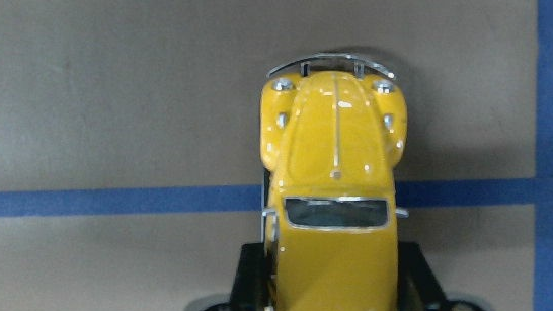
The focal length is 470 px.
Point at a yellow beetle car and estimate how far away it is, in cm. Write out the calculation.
Location: (332, 117)
Edge pixels: (265, 196), (394, 196)
Apparent size = 394 - 265 = 129 px
Actual size: about 3.9 cm
Depth = focal length * actual size / apparent size = 470 * 3.9 / 129 = 14.2 cm
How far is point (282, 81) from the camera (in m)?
0.153
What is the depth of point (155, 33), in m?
0.171
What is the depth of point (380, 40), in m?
0.171
